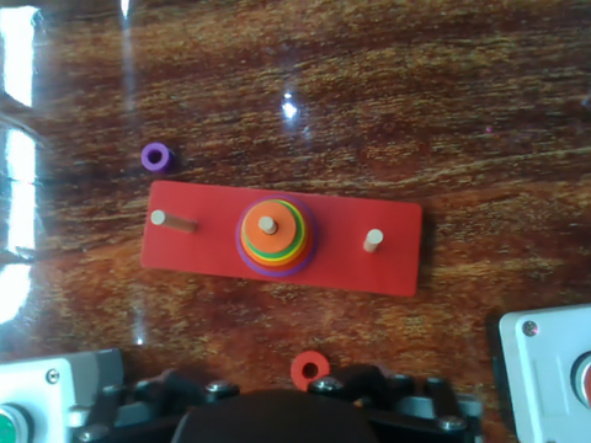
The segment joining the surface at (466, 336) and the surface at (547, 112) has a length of 15 cm.
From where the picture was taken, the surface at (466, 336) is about 34 cm away.
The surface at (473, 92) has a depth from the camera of 36 cm.
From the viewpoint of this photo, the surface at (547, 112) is 35 cm away.
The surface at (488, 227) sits 34 cm from the camera.
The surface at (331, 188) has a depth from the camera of 36 cm.
